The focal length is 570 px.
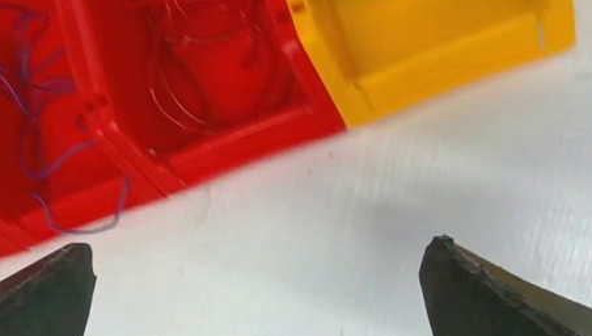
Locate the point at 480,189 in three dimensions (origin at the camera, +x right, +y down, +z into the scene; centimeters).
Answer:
(10.3, 1.2, 32.6)

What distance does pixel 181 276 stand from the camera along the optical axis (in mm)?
382

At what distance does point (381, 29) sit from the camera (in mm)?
342

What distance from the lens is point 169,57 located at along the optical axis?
0.387 m

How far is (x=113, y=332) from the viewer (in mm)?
397

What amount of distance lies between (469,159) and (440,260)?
206mm

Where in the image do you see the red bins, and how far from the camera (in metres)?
(229, 154), 0.328 metres

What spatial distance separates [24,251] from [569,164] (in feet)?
1.172

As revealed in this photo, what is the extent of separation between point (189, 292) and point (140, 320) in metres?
0.045

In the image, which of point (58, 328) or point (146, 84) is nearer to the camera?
point (58, 328)

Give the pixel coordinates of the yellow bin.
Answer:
(438, 59)

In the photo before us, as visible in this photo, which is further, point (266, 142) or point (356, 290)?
point (356, 290)

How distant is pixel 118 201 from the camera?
356mm

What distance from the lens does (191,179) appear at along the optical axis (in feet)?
1.128

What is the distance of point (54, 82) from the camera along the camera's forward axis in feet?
1.358

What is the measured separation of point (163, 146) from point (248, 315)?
0.124 metres

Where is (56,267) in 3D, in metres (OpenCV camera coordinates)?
(-0.052, 0.021, 0.117)

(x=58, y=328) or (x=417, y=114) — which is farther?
(x=417, y=114)

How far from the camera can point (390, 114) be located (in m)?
0.343
